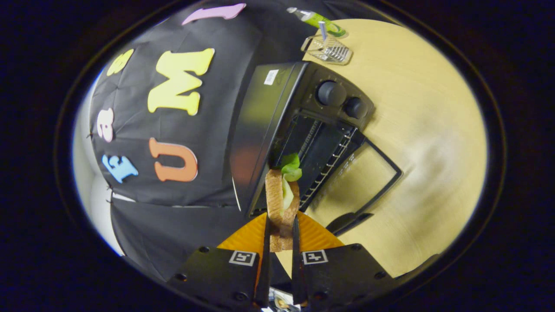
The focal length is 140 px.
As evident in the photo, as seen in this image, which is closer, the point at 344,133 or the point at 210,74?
the point at 344,133

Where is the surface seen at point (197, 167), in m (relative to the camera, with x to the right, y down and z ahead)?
(-0.461, 0.056, 0.671)

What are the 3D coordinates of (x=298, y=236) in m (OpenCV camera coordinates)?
(0.013, 0.069, 0.090)

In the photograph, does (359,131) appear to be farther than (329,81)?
Yes

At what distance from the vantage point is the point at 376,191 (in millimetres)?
226

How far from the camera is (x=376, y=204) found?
0.740ft

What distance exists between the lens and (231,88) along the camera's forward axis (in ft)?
1.658

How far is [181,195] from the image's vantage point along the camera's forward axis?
2.388 feet

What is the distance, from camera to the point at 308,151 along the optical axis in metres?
0.360

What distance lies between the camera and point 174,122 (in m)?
0.499

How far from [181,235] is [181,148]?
0.730m

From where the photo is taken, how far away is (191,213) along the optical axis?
798 mm

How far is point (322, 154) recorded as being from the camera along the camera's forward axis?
1.054ft

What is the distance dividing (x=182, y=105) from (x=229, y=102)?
23.2 cm

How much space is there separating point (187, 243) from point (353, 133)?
1.176m

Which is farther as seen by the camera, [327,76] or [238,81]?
[238,81]

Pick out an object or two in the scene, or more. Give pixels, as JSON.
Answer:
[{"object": "wooden table", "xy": [433, 129]}]

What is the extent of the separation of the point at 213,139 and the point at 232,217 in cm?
68.8
